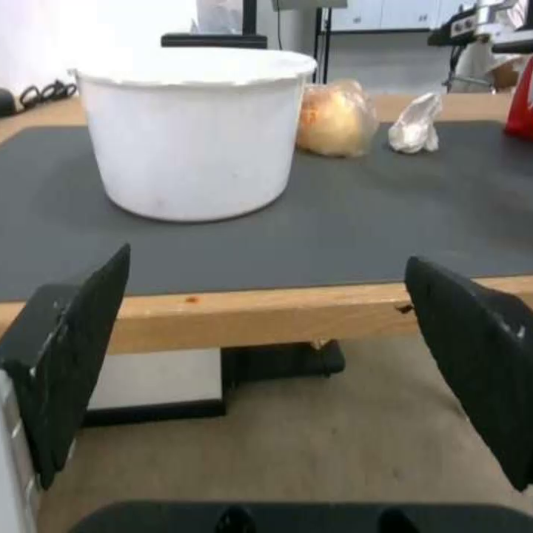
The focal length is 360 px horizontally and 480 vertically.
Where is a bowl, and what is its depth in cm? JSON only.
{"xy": [191, 141], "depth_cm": 27.5}
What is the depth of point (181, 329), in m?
0.24
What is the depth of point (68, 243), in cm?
28.7
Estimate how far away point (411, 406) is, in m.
1.19
